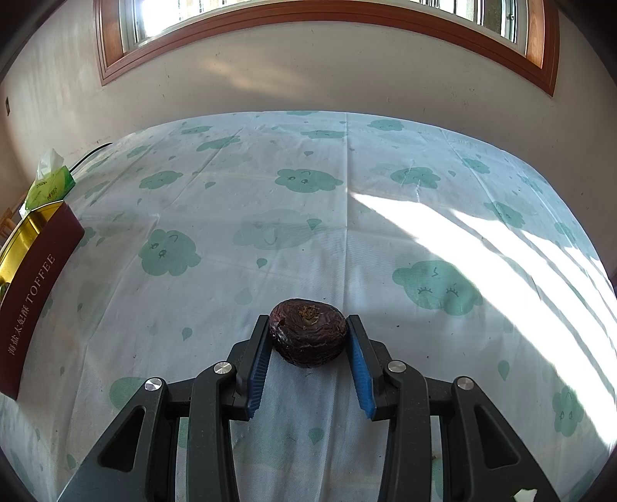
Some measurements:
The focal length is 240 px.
please estimate depth for the tablecloth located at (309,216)
In cm, please. Tell me briefly.
It's roughly 18.7 centimetres from the lens.
Edge to edge, how wide is the dark wrinkled fruit (cm)? Tell me briefly.
Just about 3.5 centimetres.
